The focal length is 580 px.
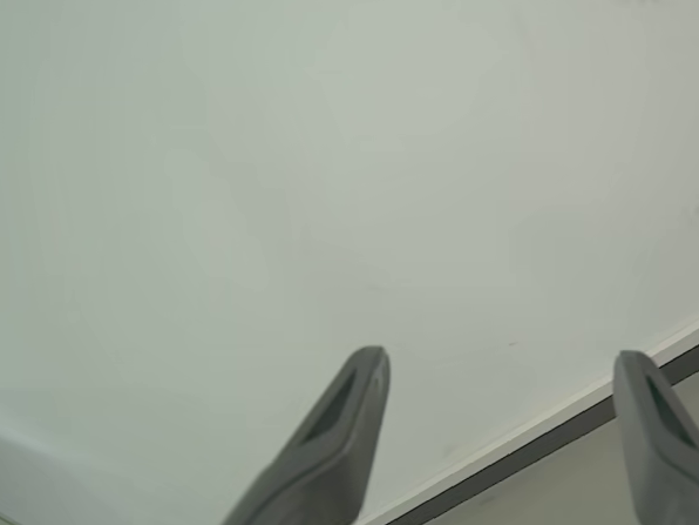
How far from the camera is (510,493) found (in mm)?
820

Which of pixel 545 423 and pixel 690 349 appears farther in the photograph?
pixel 545 423

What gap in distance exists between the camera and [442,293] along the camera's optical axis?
28.36 inches

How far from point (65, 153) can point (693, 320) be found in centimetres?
77.4

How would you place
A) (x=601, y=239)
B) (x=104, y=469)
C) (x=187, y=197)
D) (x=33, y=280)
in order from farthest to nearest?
(x=104, y=469) > (x=33, y=280) > (x=187, y=197) > (x=601, y=239)

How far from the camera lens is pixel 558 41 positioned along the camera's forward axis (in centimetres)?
55.7

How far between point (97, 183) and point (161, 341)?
0.725 ft

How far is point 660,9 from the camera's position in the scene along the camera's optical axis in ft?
1.700

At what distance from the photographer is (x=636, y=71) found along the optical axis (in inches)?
21.55

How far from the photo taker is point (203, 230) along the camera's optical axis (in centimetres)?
75.7

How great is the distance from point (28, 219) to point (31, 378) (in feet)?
0.885

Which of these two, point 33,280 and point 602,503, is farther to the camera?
point 33,280

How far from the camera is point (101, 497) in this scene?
1.056m

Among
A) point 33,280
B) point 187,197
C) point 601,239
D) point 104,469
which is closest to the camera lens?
point 601,239

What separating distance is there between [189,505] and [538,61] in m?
0.894

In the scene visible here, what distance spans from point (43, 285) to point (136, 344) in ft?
0.427

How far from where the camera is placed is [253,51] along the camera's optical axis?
643 mm

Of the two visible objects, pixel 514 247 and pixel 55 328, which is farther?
pixel 55 328

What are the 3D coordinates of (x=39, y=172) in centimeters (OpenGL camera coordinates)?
(-34.7, 9.9, -77.0)

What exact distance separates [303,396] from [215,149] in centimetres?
35.2

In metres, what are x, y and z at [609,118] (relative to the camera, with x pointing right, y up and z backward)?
(0.266, 0.156, -0.574)

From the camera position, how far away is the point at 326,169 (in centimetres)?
68.2

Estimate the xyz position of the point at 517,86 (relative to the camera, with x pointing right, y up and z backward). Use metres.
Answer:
(0.168, 0.182, -0.586)
